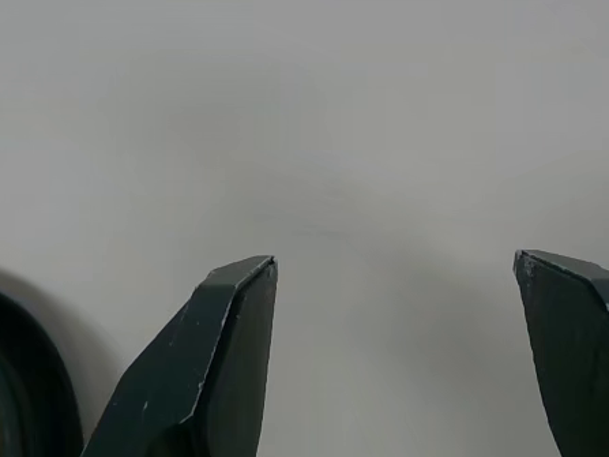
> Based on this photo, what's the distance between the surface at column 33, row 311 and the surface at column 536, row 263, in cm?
It comes to 15.9 cm.
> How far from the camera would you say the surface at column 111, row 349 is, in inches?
Its depth is about 6.7 in.
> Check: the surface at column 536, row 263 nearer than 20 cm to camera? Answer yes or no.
yes
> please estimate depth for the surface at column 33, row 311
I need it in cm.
Around 18.2 cm.
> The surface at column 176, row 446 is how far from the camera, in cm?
It's roughly 6.0 cm from the lens.
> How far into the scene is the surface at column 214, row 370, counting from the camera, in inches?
Maybe 2.6 in.
